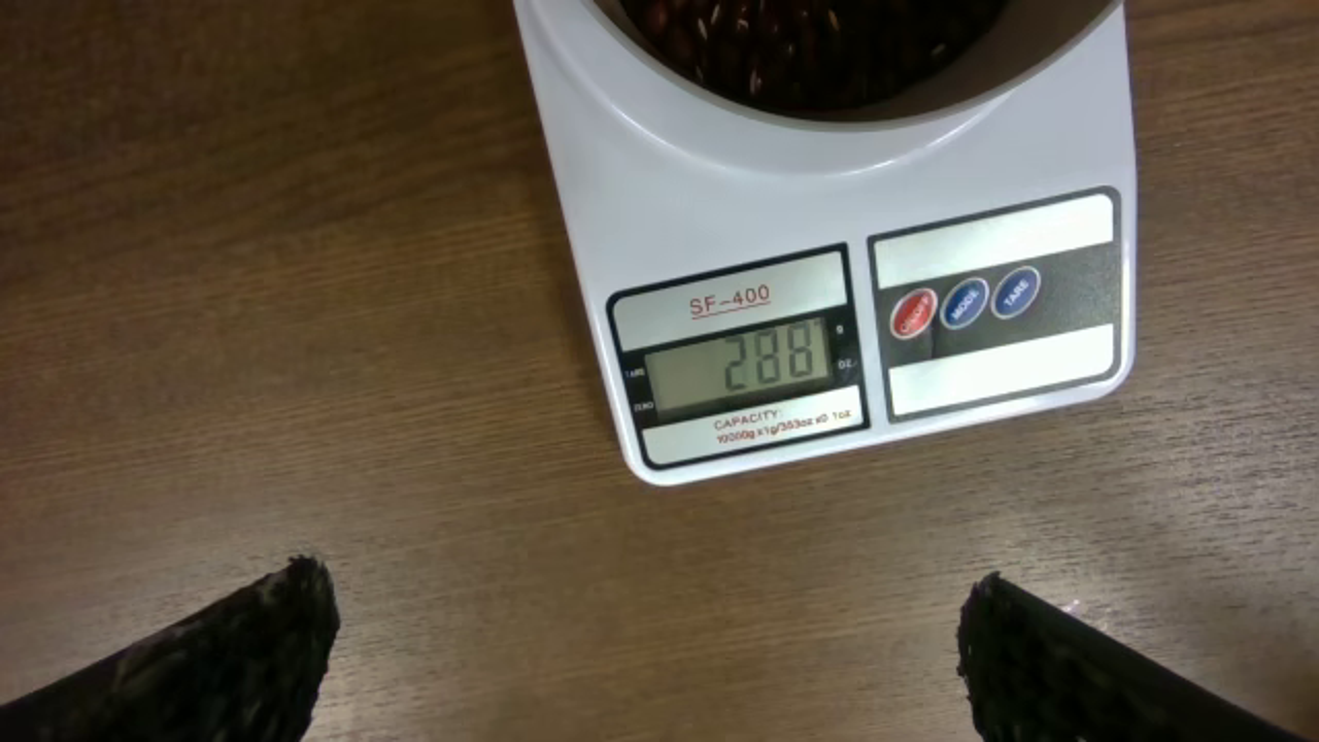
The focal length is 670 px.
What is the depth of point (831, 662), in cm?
23.0
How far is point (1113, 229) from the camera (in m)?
0.18
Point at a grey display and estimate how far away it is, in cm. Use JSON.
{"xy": [775, 357], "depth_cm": 19.3}
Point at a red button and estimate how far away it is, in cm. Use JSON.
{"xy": [914, 312], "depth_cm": 18.9}
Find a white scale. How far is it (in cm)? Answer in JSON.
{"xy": [858, 279], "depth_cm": 18.6}
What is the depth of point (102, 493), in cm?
22.6
